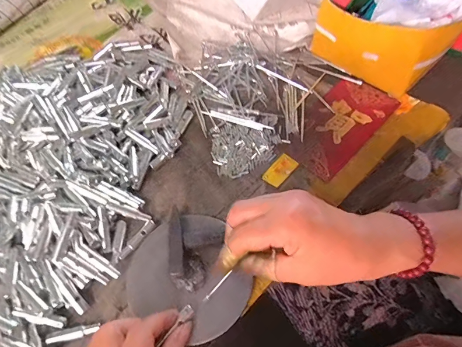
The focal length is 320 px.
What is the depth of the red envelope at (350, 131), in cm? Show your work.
Endpoints: (374, 87), (303, 164)
Real size ≈ 13.8 cm
Size in the image = sqrt((374 - 303)^2 + (164 - 87)^2) = 105 px
Depth = focal length * real size / size in the image = 320 * 13.8 / 105 = 42.1 cm
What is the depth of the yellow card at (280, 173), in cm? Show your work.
Endpoints: (291, 158), (267, 183)
Real size ≈ 4.3 cm
Size in the image = sqrt((291 - 267)^2 + (183 - 158)^2) = 35 px
Depth = focal length * real size / size in the image = 320 * 4.3 / 35 = 39.3 cm
